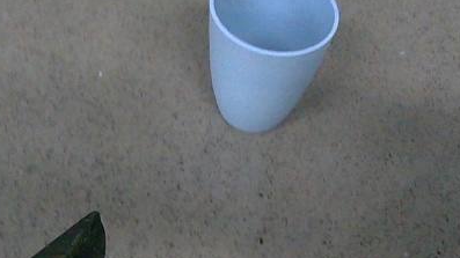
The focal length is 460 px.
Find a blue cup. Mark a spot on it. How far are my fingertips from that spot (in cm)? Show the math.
Where the fingertips would meet: at (289, 229), depth ≈ 10.2 cm
Blue cup: at (274, 14), depth ≈ 32.8 cm
Forward = object depth - fingertip depth = 32.8 - 10.2 = 22.6 cm
Right of the fingertips ≈ 0.9 cm
Down from the fingertips ≈ -10.5 cm
Total distance = √(forward² + right² + down²) = √(22.6² + 0.9² + (-10.5)²) = 24.9 cm
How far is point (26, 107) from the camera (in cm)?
33.9
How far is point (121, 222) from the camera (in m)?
0.300
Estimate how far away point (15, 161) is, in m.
0.314
